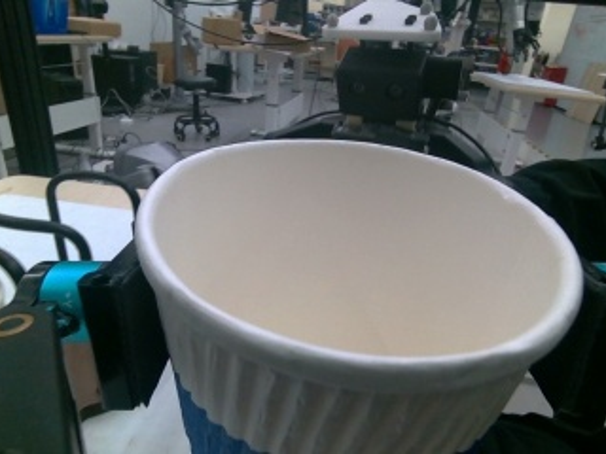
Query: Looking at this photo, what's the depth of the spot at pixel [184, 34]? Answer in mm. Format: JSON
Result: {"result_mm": 3999}
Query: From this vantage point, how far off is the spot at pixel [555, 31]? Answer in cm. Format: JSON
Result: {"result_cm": 410.0}
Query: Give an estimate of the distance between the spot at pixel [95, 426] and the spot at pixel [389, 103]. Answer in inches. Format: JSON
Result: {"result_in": 10.1}
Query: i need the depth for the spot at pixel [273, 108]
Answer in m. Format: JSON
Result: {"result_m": 2.671}
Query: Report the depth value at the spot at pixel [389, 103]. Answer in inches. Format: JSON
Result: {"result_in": 7.7}
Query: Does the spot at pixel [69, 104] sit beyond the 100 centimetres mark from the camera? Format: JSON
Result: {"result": true}
